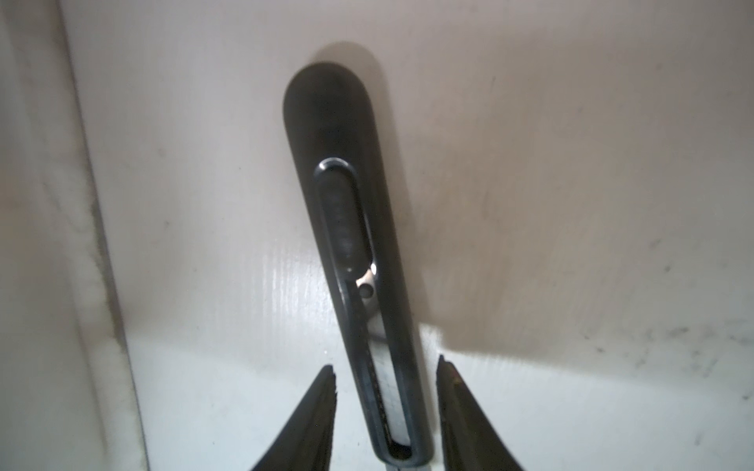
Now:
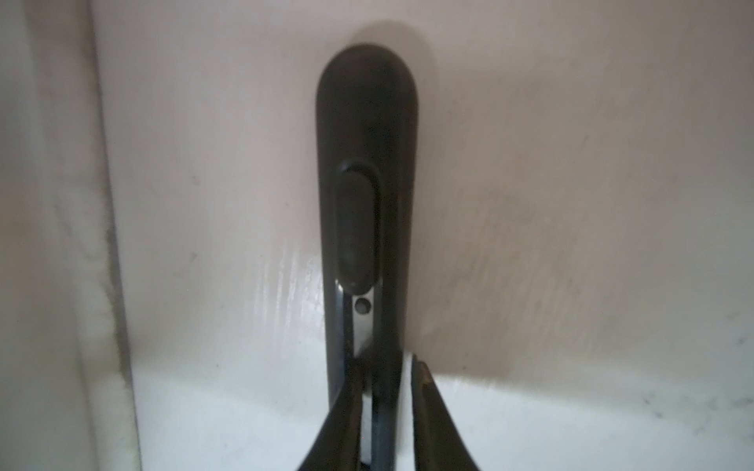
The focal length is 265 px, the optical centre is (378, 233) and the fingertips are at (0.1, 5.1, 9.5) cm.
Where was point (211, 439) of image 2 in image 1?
[200, 399]
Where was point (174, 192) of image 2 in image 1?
[144, 165]
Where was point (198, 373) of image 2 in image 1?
[182, 336]
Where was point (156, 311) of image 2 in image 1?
[140, 279]
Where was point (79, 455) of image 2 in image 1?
[82, 414]
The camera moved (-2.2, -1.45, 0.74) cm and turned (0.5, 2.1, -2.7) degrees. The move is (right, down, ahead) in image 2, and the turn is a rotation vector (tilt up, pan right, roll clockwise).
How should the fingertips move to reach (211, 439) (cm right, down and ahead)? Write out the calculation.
In image 1: (200, 399)
Lens distortion: small
With the camera's turn undone = (200, 399) rotated by (-0.5, -2.1, 2.7) degrees = (176, 398)
Parallax in y = 398 - 439 = -41 px
Pixels from centre = 398 - 233 = 165 px
Depth = (focal length * move down - pixels from centre * move ahead) / parallax = (265 * (-1.45) - 165 * 0.74) / (-41) = (-384.25 - 122.1) / (-41) = -506.35 / (-41) = 12.4 cm
Right of the camera ~ -7.9 cm
Down from the camera ~ 9.1 cm
Offset = (right, down, depth) - fingertips = (-7.9, 9.1, 12.4) - (0.1, 5.1, 9.5) = (-8.0, 4.0, 2.9) cm
Between the fingers? no
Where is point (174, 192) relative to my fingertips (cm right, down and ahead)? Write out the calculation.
In image 1: (144, 165)
Lens distortion: small
With the camera's turn undone = (144, 165) rotated by (-0.5, -2.1, 2.7) degrees = (130, 154)
Parallax in x = 130 - 174 = -44 px
Pixels from centre = 130 - 378 = -248 px
Depth = (focal length * move right - pixels from centre * move ahead) / parallax = (265 * (-2.2) - (-248) * 0.74) / (-44) = (-583 - (-183.52)) / (-44) = -399.48 / (-44) = 9.1 cm
Right of the camera = (x - centre x) * depth / focal length = (174 - 378) * 9.1 / 265 = -7.0 cm
Down from the camera = (y - centre y) * depth / focal length = (192 - 233) * 9.1 / 265 = -1.4 cm
Offset = (right, down, depth) - fingertips = (-7.0, -1.4, 9.1) - (0.1, 5.1, 9.5) = (-7.1, -6.5, -0.4) cm
Between the fingers? no
